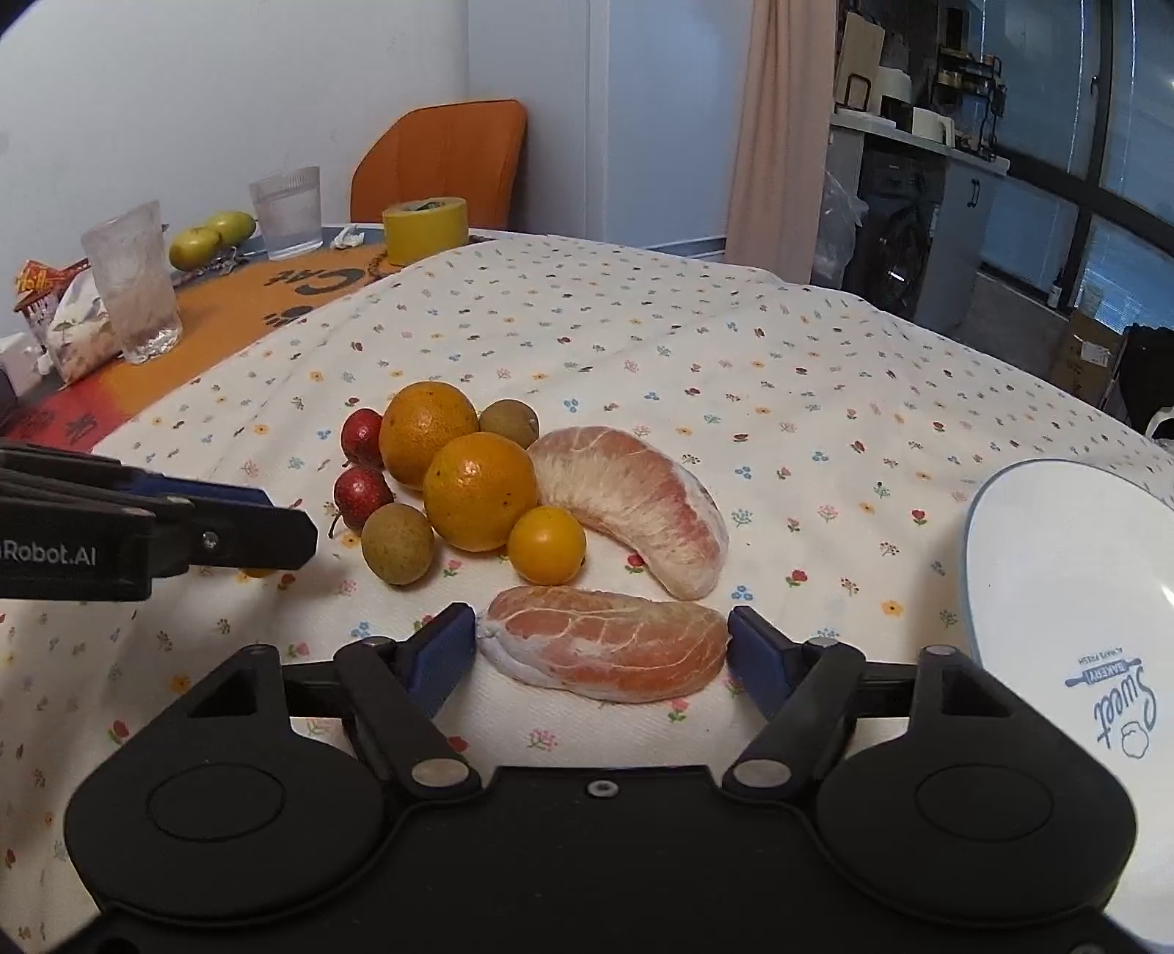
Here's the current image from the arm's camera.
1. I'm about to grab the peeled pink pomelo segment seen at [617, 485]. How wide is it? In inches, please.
1.4
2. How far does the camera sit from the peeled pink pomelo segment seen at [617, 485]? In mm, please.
193
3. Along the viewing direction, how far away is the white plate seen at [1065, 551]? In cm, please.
16.5
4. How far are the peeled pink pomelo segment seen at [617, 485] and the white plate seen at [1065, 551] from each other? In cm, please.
19.0
